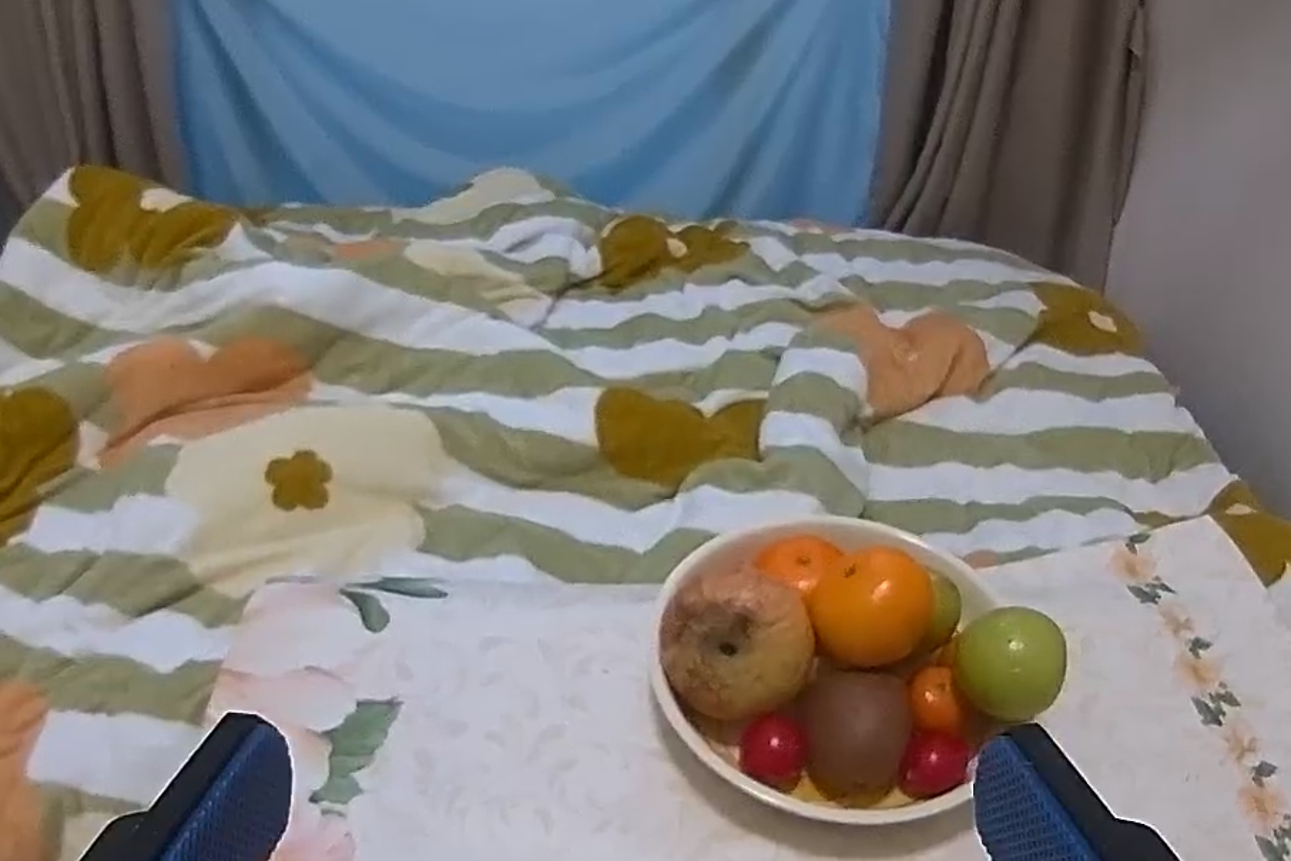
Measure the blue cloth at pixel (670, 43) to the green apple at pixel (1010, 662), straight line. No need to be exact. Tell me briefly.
Roughly 1361 millimeters.

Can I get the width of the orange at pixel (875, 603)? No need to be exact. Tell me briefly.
That'd be about 58 millimeters.

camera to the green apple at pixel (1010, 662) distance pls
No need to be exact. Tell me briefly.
371 millimeters from the camera.

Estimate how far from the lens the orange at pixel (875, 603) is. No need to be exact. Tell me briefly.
381 millimeters or so.

